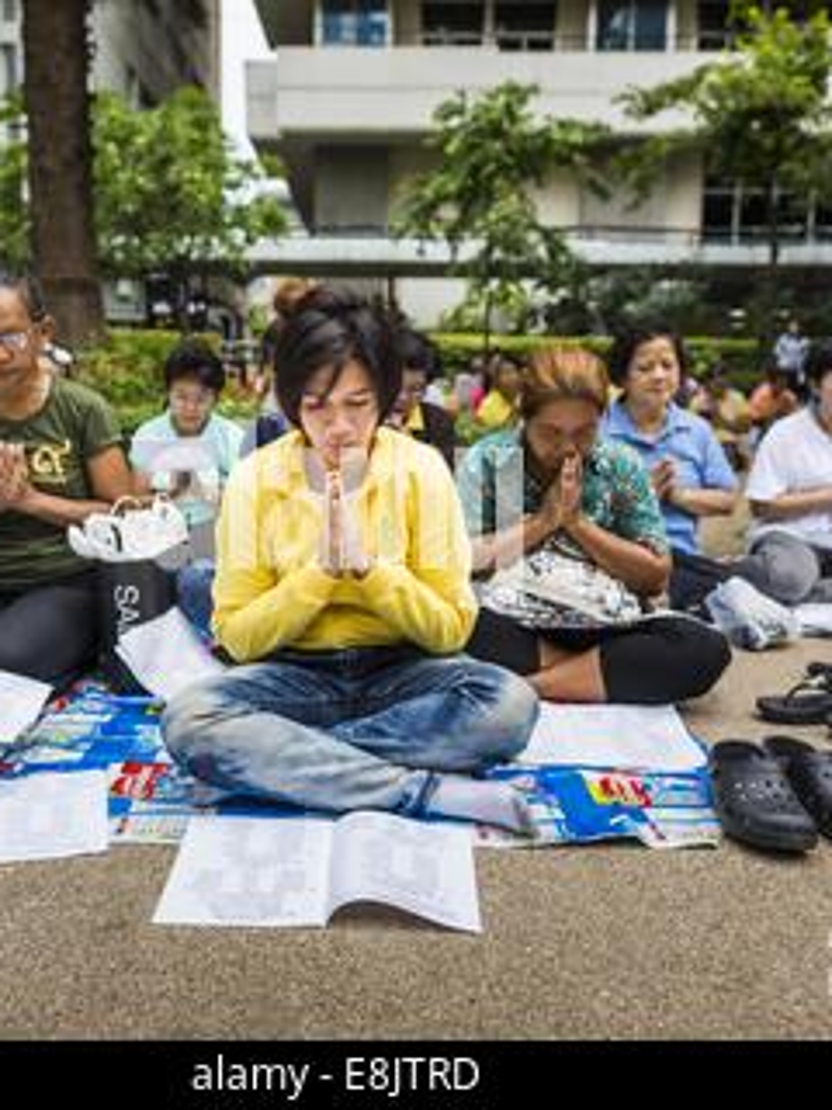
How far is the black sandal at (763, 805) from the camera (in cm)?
299.2
